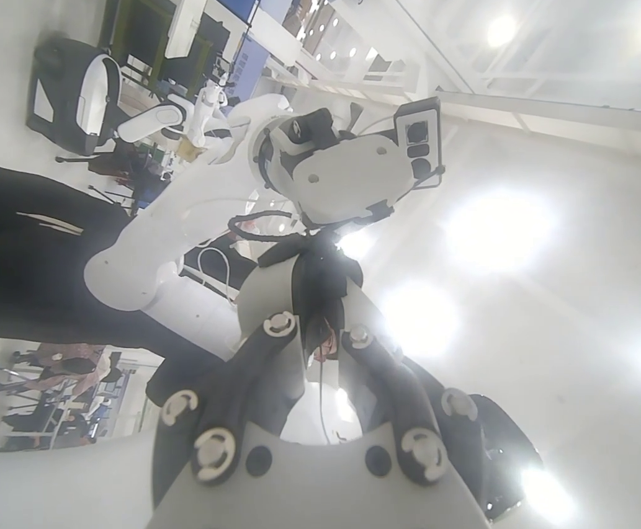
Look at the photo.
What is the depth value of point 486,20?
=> It's roughly 512.8 centimetres from the lens.
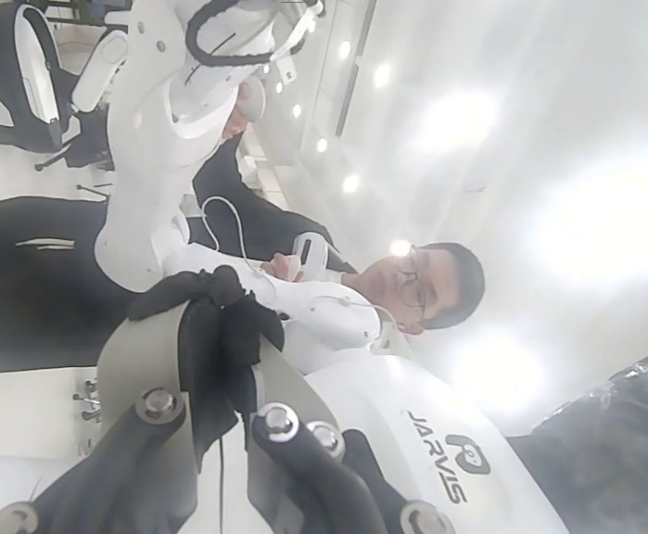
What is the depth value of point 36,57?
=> It's roughly 195.8 centimetres from the lens.
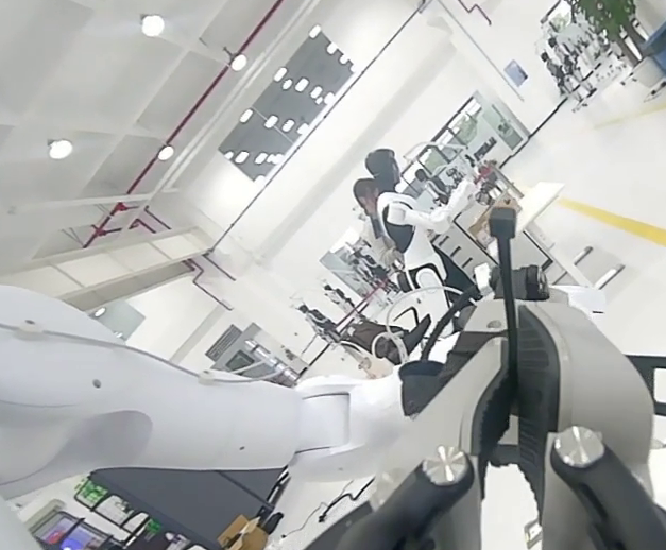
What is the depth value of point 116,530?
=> It's roughly 458.7 centimetres from the lens.
